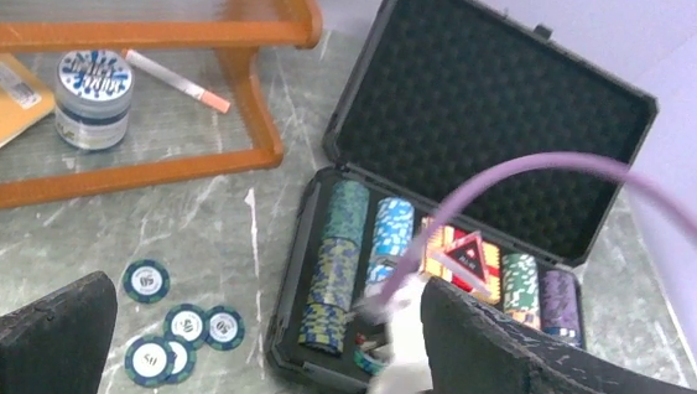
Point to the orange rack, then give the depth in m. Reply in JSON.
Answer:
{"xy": [136, 169], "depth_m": 0.478}

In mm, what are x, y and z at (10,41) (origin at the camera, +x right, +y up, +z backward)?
(-221, 102, -330)

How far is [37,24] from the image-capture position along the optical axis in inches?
13.61

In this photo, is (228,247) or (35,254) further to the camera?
(228,247)

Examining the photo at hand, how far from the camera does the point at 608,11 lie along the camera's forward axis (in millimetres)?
803

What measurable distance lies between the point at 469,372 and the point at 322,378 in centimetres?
35.7

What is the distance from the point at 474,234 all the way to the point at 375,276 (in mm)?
133

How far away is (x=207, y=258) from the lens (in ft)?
1.609

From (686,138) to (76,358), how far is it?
935 millimetres

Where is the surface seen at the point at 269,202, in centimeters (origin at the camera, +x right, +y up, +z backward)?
(-8.3, -0.6, -55.3)

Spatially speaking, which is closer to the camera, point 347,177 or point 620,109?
point 347,177

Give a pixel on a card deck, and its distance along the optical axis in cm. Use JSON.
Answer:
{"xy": [492, 259], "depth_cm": 57.5}

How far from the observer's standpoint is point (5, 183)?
41.4 centimetres

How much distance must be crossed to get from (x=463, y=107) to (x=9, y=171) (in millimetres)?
456

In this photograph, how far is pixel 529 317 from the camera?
0.546 meters

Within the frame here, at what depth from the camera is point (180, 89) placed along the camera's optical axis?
0.546 meters

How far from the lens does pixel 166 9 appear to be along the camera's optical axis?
416 mm

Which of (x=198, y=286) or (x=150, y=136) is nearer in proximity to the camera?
(x=198, y=286)

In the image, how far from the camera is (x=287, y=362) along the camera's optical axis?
1.405 feet
